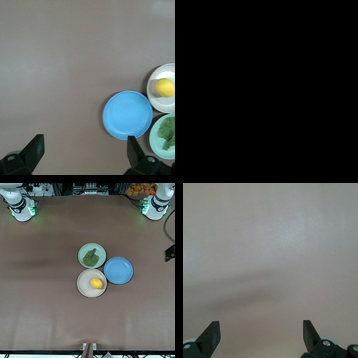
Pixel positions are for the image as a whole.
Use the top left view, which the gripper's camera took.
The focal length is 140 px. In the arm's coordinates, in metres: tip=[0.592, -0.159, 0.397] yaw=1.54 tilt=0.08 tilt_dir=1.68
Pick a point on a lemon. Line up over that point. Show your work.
Lemon: at (165, 87)
Spot straight below the gripper: (84, 97)
Offset right in the picture ≈ 0.290 m
Offset up in the picture ≈ 0.037 m
Picture right, in the arm's axes = (cos(yaw), sin(yaw)) = (cos(1.54), sin(1.54)) = (0.031, 1.000)
Picture up, in the arm's axes = (-sin(yaw), cos(yaw)) = (-1.000, 0.031)
Move = offset right × picture right + offset up × picture up = 0.290 × (0.031, 1.000) + 0.037 × (-1.000, 0.031) = (-0.028, 0.291) m
New position = tip + move = (0.592, -0.159) + (-0.028, 0.291) = (0.564, 0.132) m
Distance to move = √((-0.028)² + 0.291²) = 0.292 m
Lined up before the move (within 0.02 m)? 0.292 ≥ 0.02, so no
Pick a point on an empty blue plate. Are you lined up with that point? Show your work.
Empty blue plate: at (127, 115)
Spot straight below the gripper: (84, 97)
Offset right in the picture ≈ 0.168 m
Offset up in the picture ≈ -0.075 m
Picture right, in the arm's axes = (cos(yaw), sin(yaw)) = (cos(1.54), sin(1.54)) = (0.031, 1.000)
Picture up, in the arm's axes = (-sin(yaw), cos(yaw)) = (-1.000, 0.031)
Move = offset right × picture right + offset up × picture up = 0.168 × (0.031, 1.000) + (-0.075) × (-1.000, 0.031) = (0.080, 0.166) m
New position = tip + move = (0.592, -0.159) + (0.080, 0.166) = (0.672, 0.007) m
Distance to move = √(0.080² + 0.166²) = 0.184 m
Lined up (within 0.02 m)? 0.184 ≥ 0.02, so no
